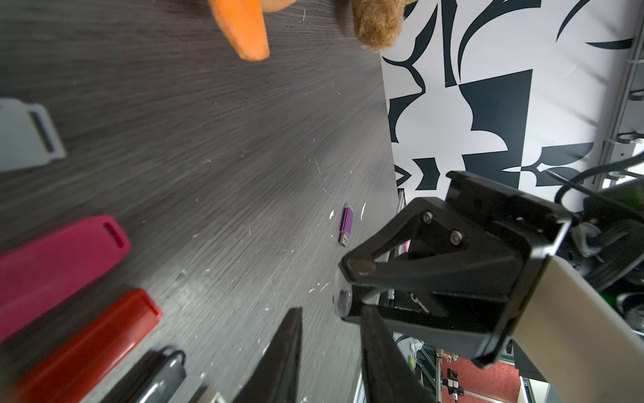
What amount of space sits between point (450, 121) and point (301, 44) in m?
0.487

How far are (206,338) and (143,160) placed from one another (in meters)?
0.089

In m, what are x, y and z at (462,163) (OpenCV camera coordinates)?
(0.358, -0.076, 0.603)

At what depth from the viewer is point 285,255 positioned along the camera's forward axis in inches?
7.11

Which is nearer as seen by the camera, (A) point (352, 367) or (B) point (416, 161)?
(A) point (352, 367)

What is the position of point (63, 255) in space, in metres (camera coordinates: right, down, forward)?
(-0.082, 0.018, 0.069)

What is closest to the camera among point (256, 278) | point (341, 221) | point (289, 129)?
point (256, 278)

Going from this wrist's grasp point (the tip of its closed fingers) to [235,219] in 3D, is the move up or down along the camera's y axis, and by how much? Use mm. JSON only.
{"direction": "up", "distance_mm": 36}

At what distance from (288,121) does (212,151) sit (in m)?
0.080

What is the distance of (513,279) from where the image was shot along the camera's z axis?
10.6 centimetres

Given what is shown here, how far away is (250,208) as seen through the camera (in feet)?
0.488

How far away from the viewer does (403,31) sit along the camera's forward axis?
51.8 cm

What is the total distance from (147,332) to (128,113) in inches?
3.26

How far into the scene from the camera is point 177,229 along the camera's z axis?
0.107 m

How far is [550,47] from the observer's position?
0.438 metres

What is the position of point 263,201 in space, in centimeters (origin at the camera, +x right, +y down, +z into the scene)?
(-4.6, 0.5, 16.0)

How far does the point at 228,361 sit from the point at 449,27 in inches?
25.08

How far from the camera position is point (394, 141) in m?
0.646

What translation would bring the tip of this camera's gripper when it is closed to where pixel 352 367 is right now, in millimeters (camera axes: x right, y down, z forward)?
(32, 168, 207)

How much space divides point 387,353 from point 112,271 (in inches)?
4.07

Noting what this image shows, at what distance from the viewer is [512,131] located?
1.730 feet

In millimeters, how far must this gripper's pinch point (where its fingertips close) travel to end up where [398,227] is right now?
64

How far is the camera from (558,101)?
47.1 centimetres

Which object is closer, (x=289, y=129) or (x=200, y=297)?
(x=200, y=297)

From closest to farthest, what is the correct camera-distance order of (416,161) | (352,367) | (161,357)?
1. (161,357)
2. (352,367)
3. (416,161)

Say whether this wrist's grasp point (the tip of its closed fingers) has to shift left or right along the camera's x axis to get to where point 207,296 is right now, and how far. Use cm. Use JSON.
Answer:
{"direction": "left", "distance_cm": 6.5}

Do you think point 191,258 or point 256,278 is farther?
point 256,278
